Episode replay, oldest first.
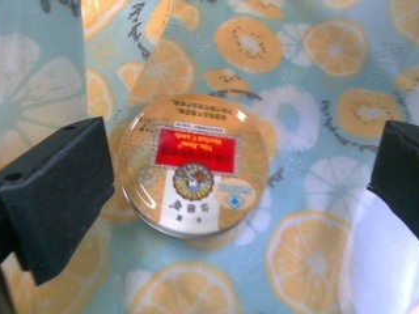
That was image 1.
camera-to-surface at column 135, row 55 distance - 17.3 centimeters.
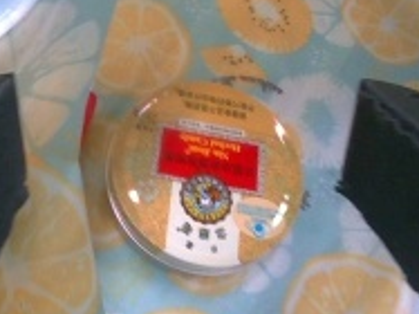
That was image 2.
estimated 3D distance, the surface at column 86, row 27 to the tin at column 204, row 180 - 7.6 centimeters.
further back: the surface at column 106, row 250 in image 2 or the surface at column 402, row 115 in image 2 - The surface at column 106, row 250 in image 2.
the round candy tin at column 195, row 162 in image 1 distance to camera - 13.1 centimeters.
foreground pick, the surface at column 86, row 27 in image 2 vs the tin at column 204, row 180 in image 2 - The surface at column 86, row 27 in image 2.
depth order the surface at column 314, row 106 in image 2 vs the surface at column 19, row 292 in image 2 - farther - The surface at column 314, row 106 in image 2.
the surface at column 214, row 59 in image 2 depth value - 22.0 centimeters.
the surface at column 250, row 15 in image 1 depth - 20.7 centimeters.
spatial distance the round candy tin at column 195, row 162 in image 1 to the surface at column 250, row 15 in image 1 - 13.6 centimeters.
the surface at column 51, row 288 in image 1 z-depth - 12.2 centimeters.
